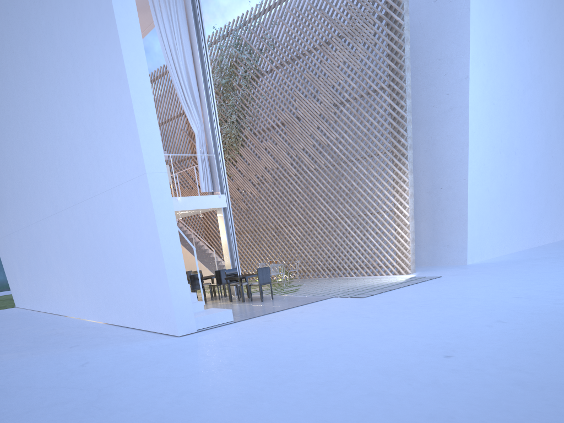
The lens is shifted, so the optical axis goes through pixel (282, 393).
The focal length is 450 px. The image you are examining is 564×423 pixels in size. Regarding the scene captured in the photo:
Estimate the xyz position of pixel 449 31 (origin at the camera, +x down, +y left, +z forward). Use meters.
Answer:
(-4.94, -2.28, 6.18)

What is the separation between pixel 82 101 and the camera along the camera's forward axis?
168 inches

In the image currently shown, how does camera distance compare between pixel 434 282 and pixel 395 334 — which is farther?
pixel 434 282

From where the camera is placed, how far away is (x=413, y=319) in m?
3.69

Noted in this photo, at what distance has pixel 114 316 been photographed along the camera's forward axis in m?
5.34

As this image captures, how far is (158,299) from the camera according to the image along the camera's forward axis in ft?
14.1

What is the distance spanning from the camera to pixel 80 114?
437cm

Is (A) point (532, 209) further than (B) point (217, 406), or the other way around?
(A) point (532, 209)

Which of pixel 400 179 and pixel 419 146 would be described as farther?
pixel 419 146

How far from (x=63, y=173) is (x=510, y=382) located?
5340 mm

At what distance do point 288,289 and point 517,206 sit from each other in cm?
433

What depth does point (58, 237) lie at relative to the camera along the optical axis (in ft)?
20.0

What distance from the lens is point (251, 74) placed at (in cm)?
739

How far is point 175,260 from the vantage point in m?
4.04

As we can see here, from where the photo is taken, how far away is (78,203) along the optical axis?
16.9ft

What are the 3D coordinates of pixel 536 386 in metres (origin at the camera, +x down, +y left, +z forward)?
(-0.03, -1.14, 2.02)

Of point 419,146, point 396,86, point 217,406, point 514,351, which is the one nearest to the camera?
point 217,406

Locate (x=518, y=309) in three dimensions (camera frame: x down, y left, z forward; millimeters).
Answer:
(-664, -1855, 3561)

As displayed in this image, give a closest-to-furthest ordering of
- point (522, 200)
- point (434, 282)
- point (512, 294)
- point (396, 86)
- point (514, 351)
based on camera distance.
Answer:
point (514, 351), point (512, 294), point (434, 282), point (396, 86), point (522, 200)

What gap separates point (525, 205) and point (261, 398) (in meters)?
7.70

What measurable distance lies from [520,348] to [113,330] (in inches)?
163

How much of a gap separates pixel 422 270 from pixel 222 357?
4786 mm

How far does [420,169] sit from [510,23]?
2.23 meters
